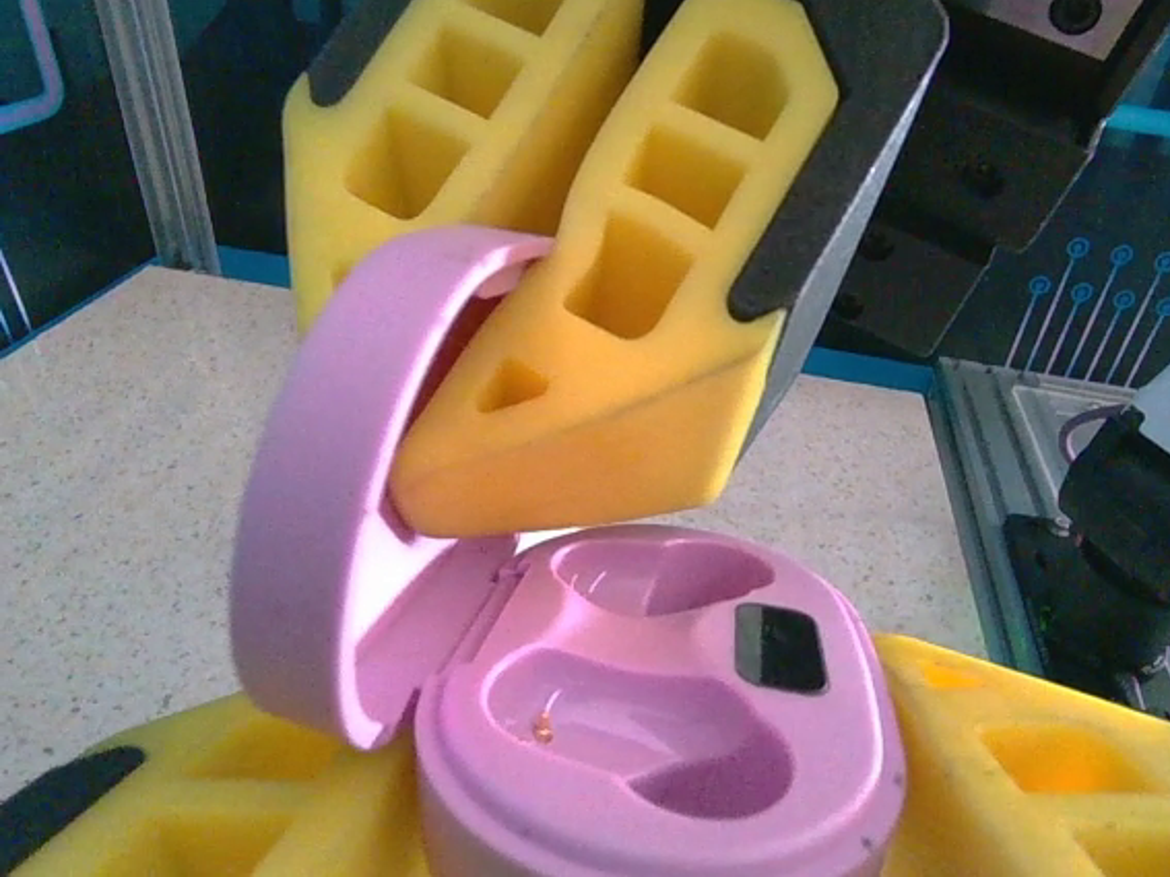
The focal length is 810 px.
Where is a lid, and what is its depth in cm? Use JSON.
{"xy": [331, 506], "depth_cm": 4.7}
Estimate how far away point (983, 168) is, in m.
0.11
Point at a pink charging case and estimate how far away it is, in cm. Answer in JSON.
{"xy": [661, 733], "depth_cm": 6.9}
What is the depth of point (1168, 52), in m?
0.58
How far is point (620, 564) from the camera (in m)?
0.09
